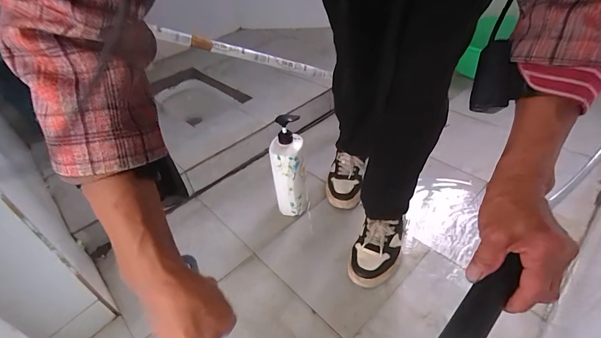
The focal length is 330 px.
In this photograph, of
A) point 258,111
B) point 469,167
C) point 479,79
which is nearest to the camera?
point 479,79

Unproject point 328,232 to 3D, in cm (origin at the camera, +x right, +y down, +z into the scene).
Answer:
(7.1, 16.3, 83.4)

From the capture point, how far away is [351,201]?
0.87 m

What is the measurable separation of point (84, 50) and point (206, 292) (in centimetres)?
21.0

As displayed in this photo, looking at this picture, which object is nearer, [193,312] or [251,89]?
[193,312]

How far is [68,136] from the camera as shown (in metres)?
0.24

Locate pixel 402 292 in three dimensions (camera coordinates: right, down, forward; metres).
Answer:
(0.218, 0.264, 0.702)

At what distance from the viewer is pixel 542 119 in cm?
30.2

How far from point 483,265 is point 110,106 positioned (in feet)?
1.18

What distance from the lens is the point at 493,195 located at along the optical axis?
31.6 cm

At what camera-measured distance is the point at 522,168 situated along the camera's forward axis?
0.995 feet

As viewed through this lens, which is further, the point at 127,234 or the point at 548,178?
the point at 548,178

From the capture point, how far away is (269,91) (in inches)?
48.40

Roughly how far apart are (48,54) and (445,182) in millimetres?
938

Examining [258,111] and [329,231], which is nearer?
[329,231]

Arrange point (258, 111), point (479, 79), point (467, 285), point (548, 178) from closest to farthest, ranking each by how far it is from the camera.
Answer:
point (548, 178), point (479, 79), point (467, 285), point (258, 111)

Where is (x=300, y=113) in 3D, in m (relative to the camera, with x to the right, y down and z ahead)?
(-0.001, -0.202, 1.186)

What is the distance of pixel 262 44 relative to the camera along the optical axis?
1.53m

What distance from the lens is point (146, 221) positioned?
261mm

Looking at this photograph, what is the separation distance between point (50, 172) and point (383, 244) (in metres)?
0.96

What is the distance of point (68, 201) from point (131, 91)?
27.71 inches

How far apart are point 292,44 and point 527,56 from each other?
1.35 meters

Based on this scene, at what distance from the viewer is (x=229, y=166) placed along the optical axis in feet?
3.33
